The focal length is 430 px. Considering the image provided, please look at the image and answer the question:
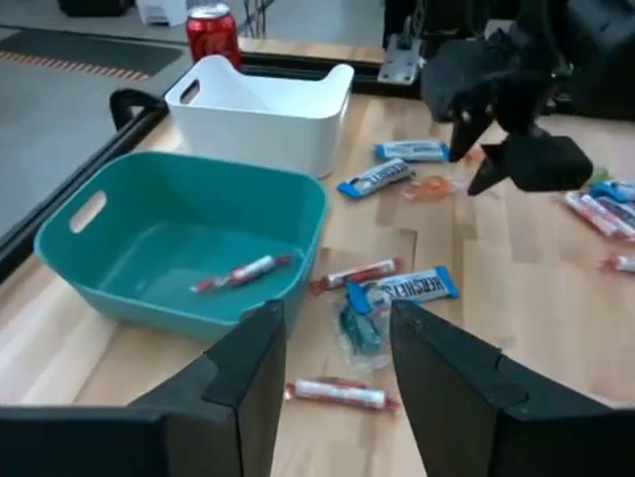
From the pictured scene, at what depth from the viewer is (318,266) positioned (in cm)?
39.3

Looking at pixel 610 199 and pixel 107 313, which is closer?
pixel 107 313

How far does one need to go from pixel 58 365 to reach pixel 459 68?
382mm

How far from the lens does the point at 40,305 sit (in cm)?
35.7

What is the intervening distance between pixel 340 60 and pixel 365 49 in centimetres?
8.7

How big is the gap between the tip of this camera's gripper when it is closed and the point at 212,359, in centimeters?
4.5

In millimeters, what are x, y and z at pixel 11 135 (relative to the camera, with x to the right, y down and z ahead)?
(-1580, -529, 2130)

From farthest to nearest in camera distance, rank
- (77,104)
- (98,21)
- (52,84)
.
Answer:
(98,21), (52,84), (77,104)

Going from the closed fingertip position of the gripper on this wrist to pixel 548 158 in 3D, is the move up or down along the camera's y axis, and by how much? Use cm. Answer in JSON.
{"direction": "up", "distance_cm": 7.9}

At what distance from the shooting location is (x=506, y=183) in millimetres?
482

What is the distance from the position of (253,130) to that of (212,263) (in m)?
0.15

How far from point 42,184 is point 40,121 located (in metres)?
0.62

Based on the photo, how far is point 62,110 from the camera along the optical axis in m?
2.32

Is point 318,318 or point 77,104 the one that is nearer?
point 318,318

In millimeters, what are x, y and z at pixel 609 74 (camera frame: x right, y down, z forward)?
(168, -94, 252)

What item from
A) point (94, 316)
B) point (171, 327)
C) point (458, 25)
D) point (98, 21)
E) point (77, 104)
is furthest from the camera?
point (98, 21)

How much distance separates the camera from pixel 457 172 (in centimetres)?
49.5

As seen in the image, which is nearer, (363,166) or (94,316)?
(94,316)

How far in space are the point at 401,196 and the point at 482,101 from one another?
0.15 metres

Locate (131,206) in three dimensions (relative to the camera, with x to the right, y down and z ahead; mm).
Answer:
(-175, -30, 395)

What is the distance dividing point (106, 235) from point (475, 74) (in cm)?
33.2

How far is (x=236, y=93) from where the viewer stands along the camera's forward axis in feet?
1.84

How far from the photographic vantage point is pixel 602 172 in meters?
0.47

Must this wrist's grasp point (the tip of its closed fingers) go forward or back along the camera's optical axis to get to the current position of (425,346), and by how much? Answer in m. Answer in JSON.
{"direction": "back", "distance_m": 0.027}

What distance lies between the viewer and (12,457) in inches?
1.38

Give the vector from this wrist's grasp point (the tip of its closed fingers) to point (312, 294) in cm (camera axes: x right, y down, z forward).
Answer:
(-1.0, 2.8, 25.8)

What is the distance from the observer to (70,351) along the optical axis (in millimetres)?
326
